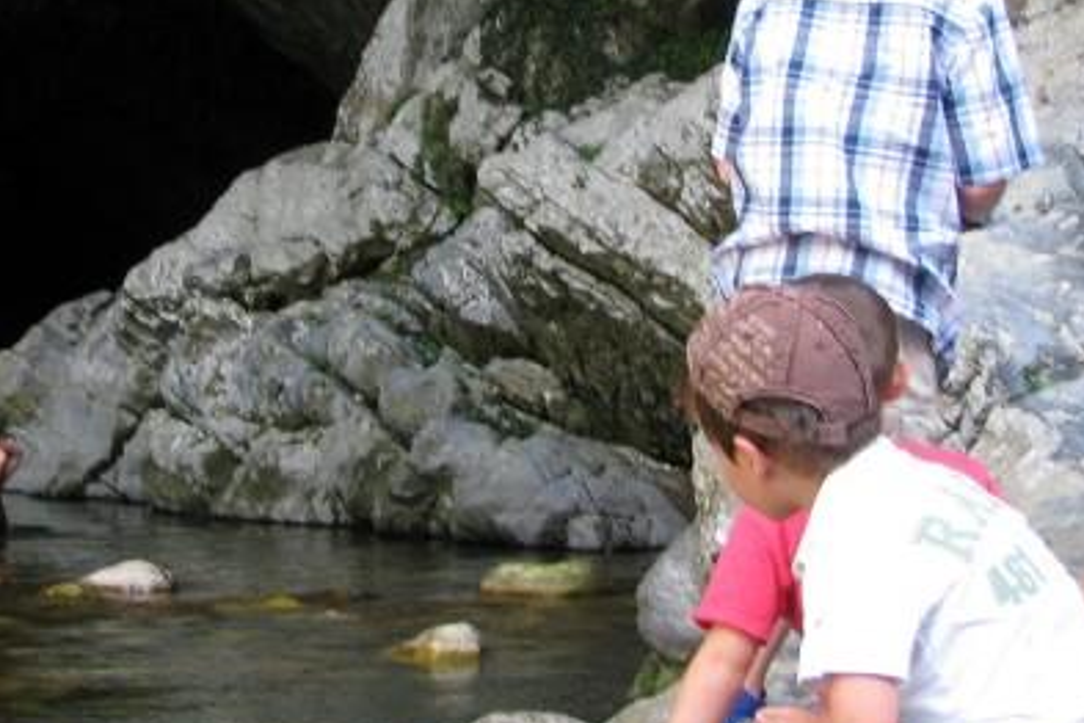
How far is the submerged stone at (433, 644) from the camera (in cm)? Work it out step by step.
Endpoints: (394, 650), (483, 639)
True size ≈ 31.6 cm
Apparent size = √((483 - 394)² + (650 - 639)²) = 90 px
Focal length ≈ 2550 px
Depth = focal length · true size / apparent size = 2550 · 31.6 / 90 = 895.3 cm
